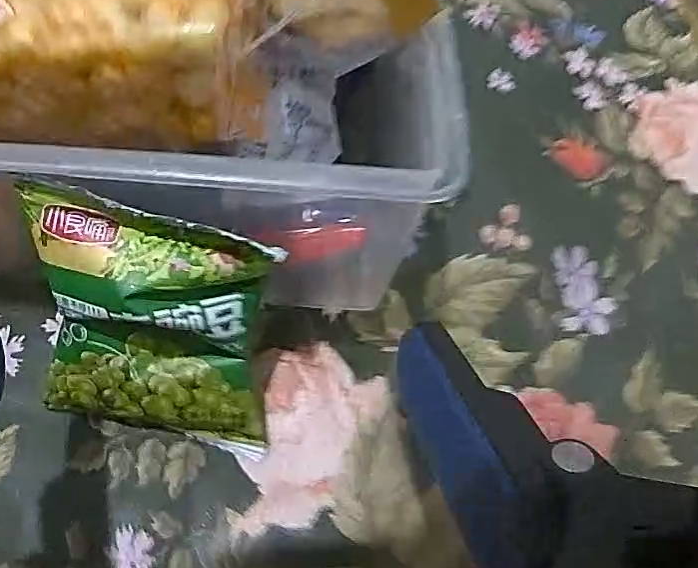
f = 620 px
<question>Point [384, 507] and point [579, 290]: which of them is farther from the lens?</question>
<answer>point [579, 290]</answer>
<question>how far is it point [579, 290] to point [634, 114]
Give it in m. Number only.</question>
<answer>0.083</answer>
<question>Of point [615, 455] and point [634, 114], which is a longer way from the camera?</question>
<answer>point [634, 114]</answer>
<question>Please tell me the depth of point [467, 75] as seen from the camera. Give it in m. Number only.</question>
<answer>0.213</answer>
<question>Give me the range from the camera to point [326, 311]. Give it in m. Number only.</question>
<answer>0.171</answer>
